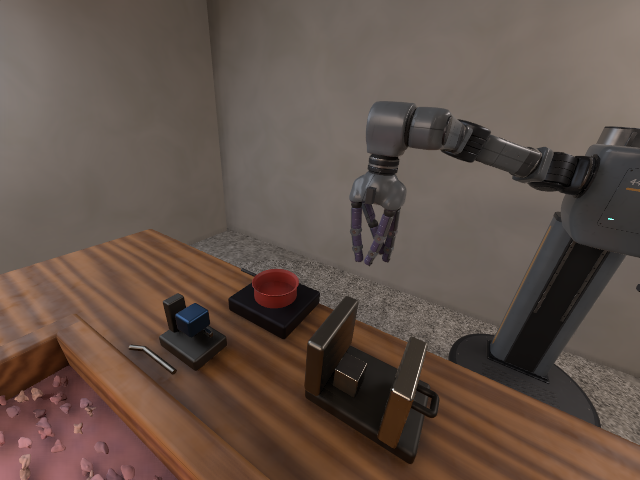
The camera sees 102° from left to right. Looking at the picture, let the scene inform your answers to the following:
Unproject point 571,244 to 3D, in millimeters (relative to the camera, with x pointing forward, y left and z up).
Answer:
(1015, -975, -17)

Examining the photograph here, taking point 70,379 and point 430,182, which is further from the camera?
point 430,182

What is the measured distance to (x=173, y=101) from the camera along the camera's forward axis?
7.116 feet

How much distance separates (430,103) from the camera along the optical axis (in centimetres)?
167.2

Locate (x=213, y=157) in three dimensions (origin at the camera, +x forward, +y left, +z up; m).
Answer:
(2.648, 1.077, 0.834)

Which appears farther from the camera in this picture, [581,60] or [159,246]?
[581,60]

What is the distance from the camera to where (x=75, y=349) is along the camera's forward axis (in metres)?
0.48

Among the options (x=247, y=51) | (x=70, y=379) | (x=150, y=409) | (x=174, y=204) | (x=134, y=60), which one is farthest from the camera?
(x=174, y=204)

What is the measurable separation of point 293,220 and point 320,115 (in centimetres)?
97.9

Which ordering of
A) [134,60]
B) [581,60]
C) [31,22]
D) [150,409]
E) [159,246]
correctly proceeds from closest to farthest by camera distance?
[150,409] → [159,246] → [581,60] → [31,22] → [134,60]

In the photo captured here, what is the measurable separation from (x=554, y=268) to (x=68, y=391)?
1.55 meters

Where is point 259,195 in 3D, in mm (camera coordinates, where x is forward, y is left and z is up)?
(2696, 623, 458)

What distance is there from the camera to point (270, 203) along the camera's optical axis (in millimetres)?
2657

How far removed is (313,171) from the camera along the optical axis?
7.467 ft

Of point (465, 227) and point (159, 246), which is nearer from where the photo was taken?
point (159, 246)

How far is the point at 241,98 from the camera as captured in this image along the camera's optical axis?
2393mm

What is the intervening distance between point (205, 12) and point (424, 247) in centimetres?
264.1

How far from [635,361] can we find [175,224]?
353.3 centimetres

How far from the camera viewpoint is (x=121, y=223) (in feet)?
6.85

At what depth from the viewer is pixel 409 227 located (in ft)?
6.62

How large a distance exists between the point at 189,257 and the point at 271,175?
5.531 ft

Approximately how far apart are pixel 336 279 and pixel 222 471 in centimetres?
201.8

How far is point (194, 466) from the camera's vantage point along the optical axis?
0.34m
